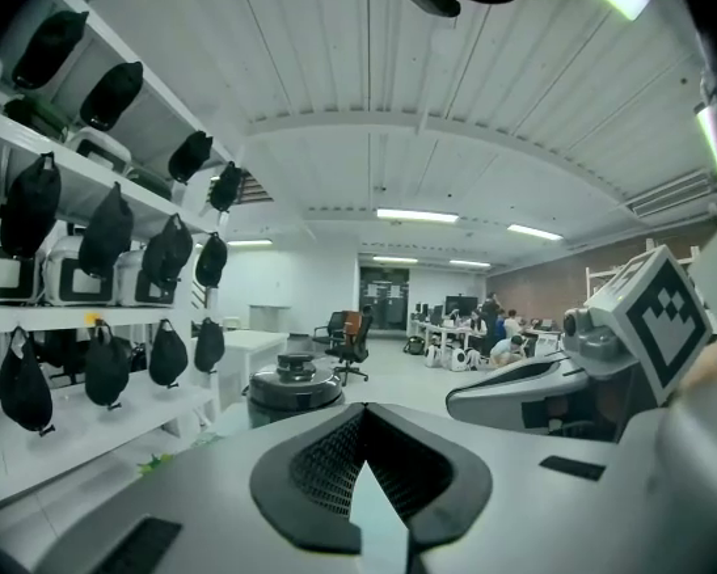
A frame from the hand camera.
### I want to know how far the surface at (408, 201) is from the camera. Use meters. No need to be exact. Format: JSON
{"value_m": 3.2}

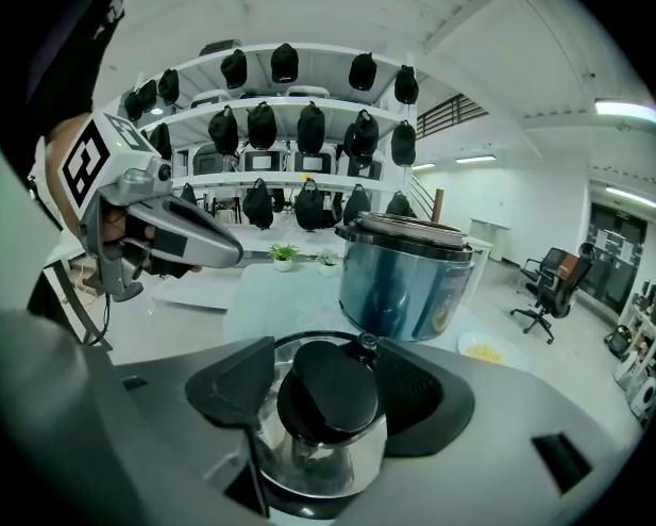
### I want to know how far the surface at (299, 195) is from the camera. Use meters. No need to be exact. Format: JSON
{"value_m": 0.8}

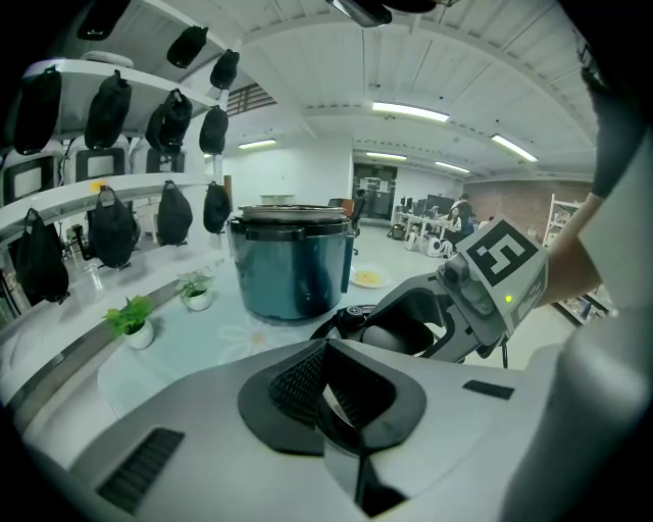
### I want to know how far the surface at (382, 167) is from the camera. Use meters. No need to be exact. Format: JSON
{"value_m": 4.7}

